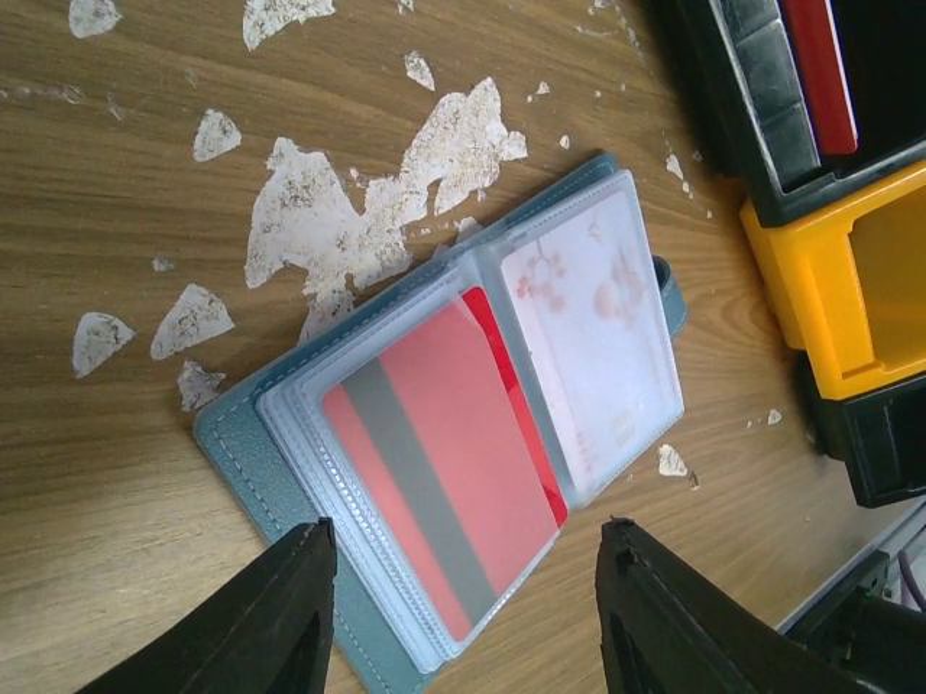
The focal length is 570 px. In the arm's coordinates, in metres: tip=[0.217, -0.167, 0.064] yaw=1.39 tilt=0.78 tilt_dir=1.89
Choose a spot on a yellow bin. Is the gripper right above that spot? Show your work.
Yellow bin: pixel (844, 271)
Going straight down, the gripper lands at: (335, 489)
Gap right in the image ≈ 0.223 m
Gap up in the image ≈ 0.052 m
Image right, in the arm's axes = (cos(yaw), sin(yaw)) = (cos(1.39), sin(1.39)) = (0.180, 0.984)
Image up, in the arm's axes = (-sin(yaw), cos(yaw)) = (-0.984, 0.180)
Move = gap right × image right + gap up × image up = 0.223 × (0.180, 0.984) + 0.052 × (-0.984, 0.180) = (-0.011, 0.229) m
Goal = tip + move = (0.217, -0.167) + (-0.011, 0.229) = (0.206, 0.062) m
Distance to move = √((-0.011)² + 0.229²) = 0.229 m
Lined up (within 0.02 m)? 0.229 ≥ 0.02, so no
